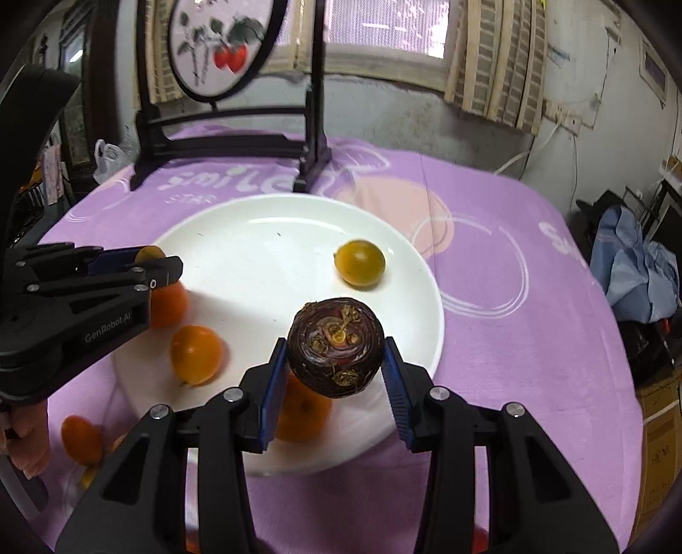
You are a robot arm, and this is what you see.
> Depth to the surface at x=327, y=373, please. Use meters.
0.101 meters.
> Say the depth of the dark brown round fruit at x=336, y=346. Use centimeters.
10.4 centimeters.
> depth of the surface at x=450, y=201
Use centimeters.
31.8 centimeters.
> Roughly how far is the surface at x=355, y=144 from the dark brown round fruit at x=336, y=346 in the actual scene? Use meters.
0.445 meters.
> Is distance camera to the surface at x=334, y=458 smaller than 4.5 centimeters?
No.
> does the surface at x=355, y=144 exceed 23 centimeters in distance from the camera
Yes.
